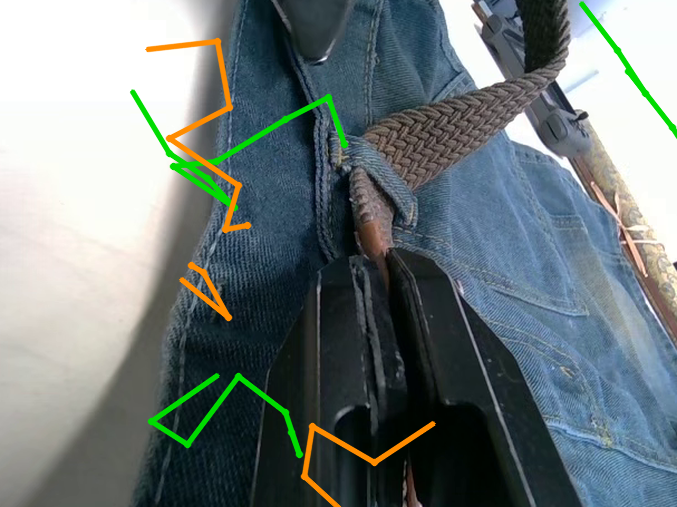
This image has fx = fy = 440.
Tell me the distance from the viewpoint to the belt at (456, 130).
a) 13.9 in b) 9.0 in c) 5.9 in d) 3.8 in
c
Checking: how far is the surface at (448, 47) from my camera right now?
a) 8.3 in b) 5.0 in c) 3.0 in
a
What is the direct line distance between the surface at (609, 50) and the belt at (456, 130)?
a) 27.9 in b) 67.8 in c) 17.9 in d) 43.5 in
a
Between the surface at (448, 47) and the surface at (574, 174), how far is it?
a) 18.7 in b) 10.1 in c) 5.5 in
a
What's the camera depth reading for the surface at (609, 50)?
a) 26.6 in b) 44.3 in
a
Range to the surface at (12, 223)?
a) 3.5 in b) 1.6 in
a
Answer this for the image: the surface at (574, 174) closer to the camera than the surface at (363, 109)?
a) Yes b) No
b
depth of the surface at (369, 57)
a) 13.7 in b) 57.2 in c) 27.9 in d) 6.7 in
d
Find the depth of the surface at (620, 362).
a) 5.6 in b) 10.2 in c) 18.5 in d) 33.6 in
b
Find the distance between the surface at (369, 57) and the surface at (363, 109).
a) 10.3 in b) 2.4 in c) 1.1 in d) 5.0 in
c
